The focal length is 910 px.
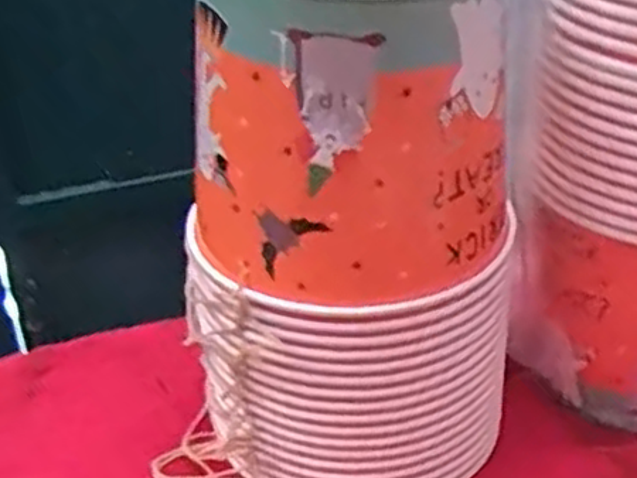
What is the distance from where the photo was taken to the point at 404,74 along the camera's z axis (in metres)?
0.366

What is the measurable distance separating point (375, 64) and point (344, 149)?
37 mm

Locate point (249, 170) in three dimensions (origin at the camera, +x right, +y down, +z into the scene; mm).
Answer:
(-29, -29, 398)

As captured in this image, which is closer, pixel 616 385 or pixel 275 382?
pixel 275 382

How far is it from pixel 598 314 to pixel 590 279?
21 mm

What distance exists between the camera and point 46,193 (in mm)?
1737

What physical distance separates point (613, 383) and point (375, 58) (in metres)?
0.255

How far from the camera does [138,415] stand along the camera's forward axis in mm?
542

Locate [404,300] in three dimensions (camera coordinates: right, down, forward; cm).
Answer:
(3.8, 2.8, 40.7)

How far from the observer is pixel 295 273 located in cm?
40.7

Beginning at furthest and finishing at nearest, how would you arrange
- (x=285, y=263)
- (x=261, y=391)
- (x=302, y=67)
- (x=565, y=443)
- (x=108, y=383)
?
1. (x=108, y=383)
2. (x=565, y=443)
3. (x=261, y=391)
4. (x=285, y=263)
5. (x=302, y=67)

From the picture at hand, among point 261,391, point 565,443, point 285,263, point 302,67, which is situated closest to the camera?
point 302,67

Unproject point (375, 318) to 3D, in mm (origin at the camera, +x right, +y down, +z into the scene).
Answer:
(26, 36, 410)

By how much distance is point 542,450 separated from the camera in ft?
1.625

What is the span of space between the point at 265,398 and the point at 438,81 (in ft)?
0.588

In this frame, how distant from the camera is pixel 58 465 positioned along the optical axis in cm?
50.9

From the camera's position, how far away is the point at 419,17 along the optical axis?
0.355 m

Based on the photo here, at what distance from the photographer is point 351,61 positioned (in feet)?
1.182

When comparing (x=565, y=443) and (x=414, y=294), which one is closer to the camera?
(x=414, y=294)

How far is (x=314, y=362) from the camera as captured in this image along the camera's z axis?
426 mm

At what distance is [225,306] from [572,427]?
0.729ft

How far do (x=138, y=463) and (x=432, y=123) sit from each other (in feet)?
0.839

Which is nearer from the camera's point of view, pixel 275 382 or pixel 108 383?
pixel 275 382
